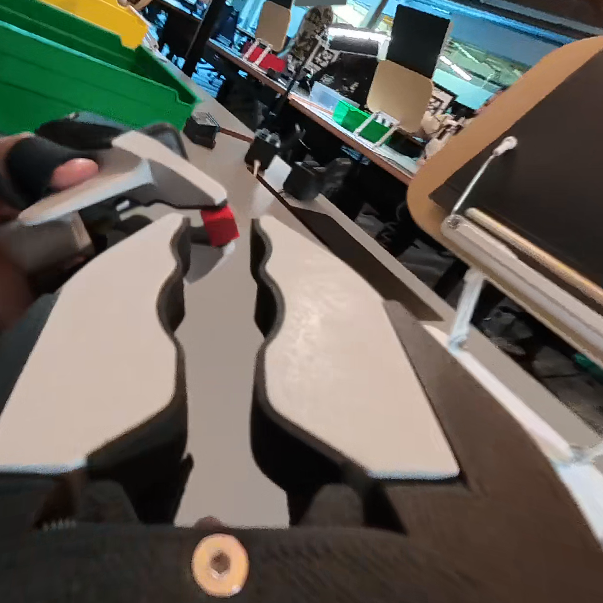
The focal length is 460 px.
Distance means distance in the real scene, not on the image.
### Kindly provide the distance between the spot at pixel (x=19, y=504) and the spot at pixel (x=531, y=150). Round it. Write numbers in words.
forty-five centimetres

### Which has the larger depth value, the spot at pixel (x=19, y=504) or the spot at pixel (x=569, y=170)?
the spot at pixel (x=569, y=170)

### Distance of the spot at pixel (x=520, y=264) from the lens? Round it. Write numbers in words.
thirty-eight centimetres

### How much farther into the scene does the spot at pixel (x=161, y=35) lie than the spot at pixel (x=531, y=150)? Round it. Write numbers in words.
three hundred fifty-four centimetres

### For this photo, is the spot at pixel (x=172, y=264) or the spot at pixel (x=61, y=260) closer to the camera?
the spot at pixel (x=172, y=264)

